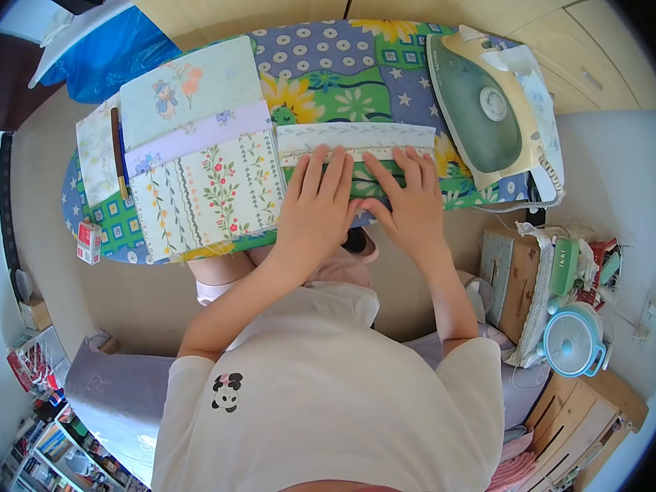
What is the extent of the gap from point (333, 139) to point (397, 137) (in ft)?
0.28

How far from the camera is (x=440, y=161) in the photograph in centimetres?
30.8

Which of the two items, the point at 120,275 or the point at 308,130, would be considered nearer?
the point at 308,130

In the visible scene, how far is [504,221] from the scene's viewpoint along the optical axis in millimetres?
719

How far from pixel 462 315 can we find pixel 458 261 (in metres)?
0.78

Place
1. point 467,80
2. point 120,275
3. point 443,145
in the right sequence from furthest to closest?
point 120,275 → point 443,145 → point 467,80

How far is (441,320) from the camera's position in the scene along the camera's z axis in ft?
1.19

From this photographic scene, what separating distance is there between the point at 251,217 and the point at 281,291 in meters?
0.10

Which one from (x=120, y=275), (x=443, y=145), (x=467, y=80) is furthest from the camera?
(x=120, y=275)

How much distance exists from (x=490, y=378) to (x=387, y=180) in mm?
273

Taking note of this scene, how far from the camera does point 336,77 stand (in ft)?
0.88

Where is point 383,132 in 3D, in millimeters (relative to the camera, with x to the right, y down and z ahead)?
(72, -143, 291)

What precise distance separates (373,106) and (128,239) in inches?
14.92

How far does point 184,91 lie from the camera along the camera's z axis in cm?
24.3

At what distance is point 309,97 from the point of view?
27.2cm

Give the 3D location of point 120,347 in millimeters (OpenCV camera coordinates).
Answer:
(-998, 495, 840)

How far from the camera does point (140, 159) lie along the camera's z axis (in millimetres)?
251

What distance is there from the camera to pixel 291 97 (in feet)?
0.88

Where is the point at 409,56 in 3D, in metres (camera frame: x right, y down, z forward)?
(0.121, -0.266, 0.268)

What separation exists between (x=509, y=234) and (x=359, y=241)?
21.23 inches

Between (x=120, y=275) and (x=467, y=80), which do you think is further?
(x=120, y=275)

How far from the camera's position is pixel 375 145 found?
301 mm
